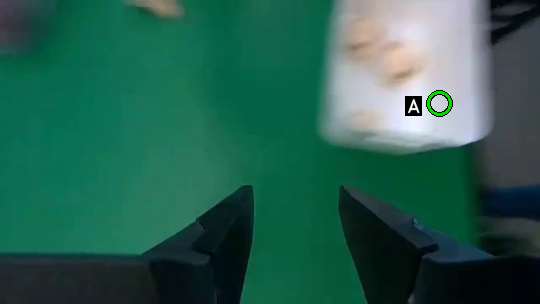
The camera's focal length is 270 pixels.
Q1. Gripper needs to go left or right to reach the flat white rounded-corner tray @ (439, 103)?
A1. right

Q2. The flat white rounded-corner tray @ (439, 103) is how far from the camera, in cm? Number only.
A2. 27.9

